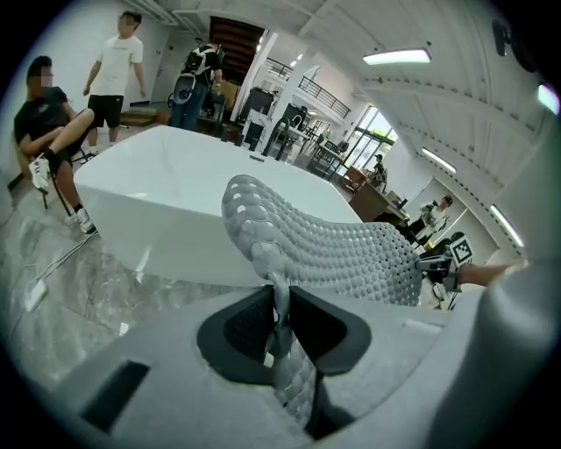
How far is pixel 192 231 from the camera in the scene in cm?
38.9

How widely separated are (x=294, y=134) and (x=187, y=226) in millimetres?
3192

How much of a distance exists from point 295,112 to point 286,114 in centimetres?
26.9

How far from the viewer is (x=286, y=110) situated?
251.9 cm

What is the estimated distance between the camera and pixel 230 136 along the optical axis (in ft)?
8.609

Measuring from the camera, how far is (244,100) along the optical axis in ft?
8.060

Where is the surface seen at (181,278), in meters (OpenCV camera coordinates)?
(-0.525, 0.306, 0.582)

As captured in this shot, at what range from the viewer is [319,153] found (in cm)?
327.2

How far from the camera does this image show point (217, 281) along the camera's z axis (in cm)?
65.4

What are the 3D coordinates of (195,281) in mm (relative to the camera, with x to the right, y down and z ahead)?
(-463, 326, 615)

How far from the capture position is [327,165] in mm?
3698

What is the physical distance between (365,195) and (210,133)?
10.972ft

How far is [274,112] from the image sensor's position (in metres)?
2.382

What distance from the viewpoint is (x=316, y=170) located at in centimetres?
364.2

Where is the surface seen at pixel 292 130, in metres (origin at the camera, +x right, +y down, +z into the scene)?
(0.279, -2.064, 2.646)
